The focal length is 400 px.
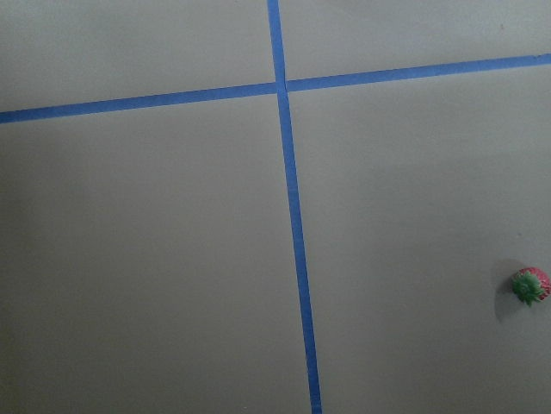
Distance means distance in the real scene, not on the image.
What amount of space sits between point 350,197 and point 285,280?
9.8 centimetres

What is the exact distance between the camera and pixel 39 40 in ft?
1.173

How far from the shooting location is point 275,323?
0.375 meters

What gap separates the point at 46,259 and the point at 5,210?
58mm

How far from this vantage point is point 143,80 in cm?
36.1

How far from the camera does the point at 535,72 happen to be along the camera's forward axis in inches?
14.41

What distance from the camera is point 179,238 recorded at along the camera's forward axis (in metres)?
0.369

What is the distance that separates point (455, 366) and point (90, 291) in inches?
13.78

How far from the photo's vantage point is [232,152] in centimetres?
36.5

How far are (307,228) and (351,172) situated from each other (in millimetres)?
66

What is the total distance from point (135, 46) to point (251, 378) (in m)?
0.323

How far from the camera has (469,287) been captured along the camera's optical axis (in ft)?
1.235

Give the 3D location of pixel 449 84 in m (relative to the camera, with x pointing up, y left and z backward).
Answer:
(0.114, -0.159, -0.366)

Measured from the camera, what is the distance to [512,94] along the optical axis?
14.44 inches

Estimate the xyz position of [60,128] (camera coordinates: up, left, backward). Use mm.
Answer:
(73, 195, -362)

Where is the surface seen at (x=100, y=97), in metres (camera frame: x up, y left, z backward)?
(0.101, 0.158, -0.361)

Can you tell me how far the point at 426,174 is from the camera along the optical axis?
1.213 ft

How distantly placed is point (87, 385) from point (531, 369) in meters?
0.423
